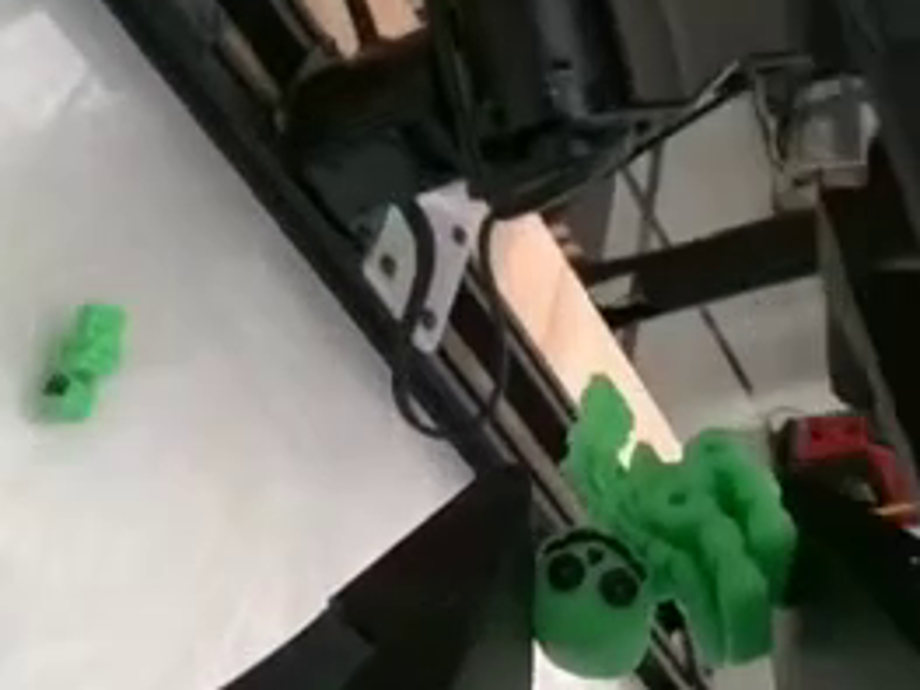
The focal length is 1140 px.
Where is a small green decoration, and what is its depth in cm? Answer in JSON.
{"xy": [85, 359], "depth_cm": 32.0}
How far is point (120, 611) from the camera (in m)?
0.325
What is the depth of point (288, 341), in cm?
42.1
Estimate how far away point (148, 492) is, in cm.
34.5
